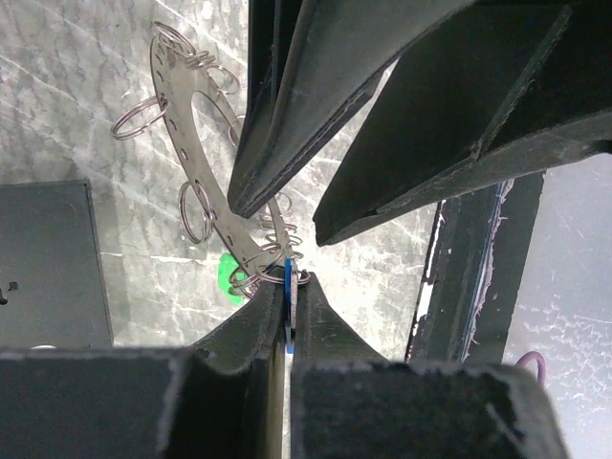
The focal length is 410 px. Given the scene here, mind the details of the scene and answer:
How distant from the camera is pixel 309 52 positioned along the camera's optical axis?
0.218ft

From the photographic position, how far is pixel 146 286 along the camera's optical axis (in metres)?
0.260

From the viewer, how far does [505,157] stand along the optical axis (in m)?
0.080

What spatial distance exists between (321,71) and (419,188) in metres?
0.038

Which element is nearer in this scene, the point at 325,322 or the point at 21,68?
the point at 325,322

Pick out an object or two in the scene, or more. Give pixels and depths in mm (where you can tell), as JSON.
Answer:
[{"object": "tilted keyring", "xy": [196, 143]}, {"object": "blue key", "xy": [289, 282], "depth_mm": 126}, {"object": "green key", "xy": [224, 274], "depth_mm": 277}]

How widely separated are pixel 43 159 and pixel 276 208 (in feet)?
0.453

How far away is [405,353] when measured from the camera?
359mm

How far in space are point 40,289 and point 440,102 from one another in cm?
21.5

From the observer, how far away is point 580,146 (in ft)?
0.241

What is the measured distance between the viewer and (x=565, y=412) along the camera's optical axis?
0.476m

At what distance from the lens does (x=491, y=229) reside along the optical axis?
0.369 m

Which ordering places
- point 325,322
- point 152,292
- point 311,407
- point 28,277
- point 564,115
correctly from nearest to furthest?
point 311,407 < point 564,115 < point 325,322 < point 28,277 < point 152,292

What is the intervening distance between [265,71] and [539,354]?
1.474ft

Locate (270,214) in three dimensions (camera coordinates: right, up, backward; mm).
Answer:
(-24, 10, -280)

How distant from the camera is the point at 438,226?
347 millimetres

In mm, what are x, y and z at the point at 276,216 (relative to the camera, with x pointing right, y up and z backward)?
(-19, 9, -280)

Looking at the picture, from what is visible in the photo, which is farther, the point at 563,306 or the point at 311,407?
the point at 563,306
